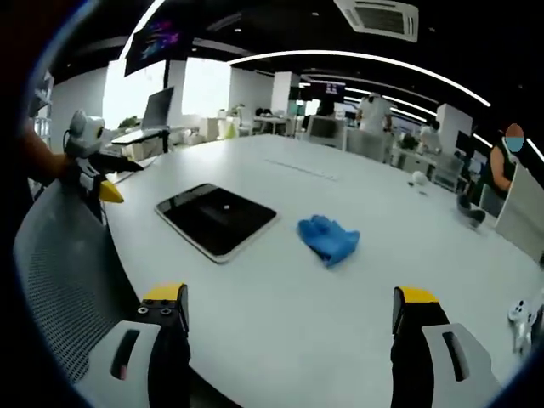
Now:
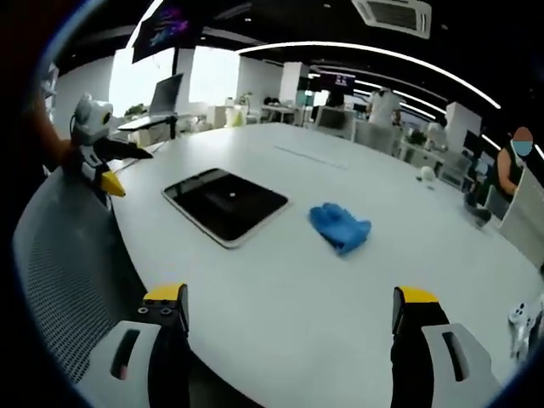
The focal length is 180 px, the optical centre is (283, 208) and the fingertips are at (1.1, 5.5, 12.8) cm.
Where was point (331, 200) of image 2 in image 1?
[319, 212]
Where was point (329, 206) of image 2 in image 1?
[317, 218]
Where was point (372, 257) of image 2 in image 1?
[363, 267]
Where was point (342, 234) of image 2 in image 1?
[329, 246]
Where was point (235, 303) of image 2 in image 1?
[227, 316]
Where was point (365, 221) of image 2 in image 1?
[354, 232]
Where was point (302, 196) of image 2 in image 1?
[290, 209]
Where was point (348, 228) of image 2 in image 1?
[336, 239]
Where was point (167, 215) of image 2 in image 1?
[160, 231]
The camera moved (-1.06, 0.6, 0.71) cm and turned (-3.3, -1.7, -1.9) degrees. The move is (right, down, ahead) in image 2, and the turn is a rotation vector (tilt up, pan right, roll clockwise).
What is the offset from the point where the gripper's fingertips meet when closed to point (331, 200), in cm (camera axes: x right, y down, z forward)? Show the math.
Match in image 1: (319, 212)
Lens distortion: small
Corrected for the turn = (319, 212) rotated by (3.3, 1.7, 1.9) degrees = (325, 203)
Shift in x = 325 - 331 = -6 px, too small to triangulate
Estimated depth ≈ 36.9 cm
Right of the camera ≈ 10.0 cm
Down from the camera ≈ -1.7 cm
From the fingertips = (right, down, depth) - fingertips = (10.0, -1.7, 36.9) - (1.1, 5.5, 12.8) = (8.9, -7.2, 24.1) cm
Between the fingers? no
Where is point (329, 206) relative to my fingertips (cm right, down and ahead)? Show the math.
Match in image 1: (317, 218)
Lens distortion: small
Corrected for the turn = (317, 218) rotated by (3.3, 1.7, 1.9) degrees = (322, 209)
Shift in x = 322 - 329 = -7 px, too small to triangulate
Estimated depth ≈ 31.2 cm
Right of the camera ≈ 8.2 cm
Down from the camera ≈ -0.4 cm
From the fingertips = (right, down, depth) - fingertips = (8.2, -0.4, 31.2) - (1.1, 5.5, 12.8) = (7.1, -5.9, 18.4) cm
Between the fingers? no
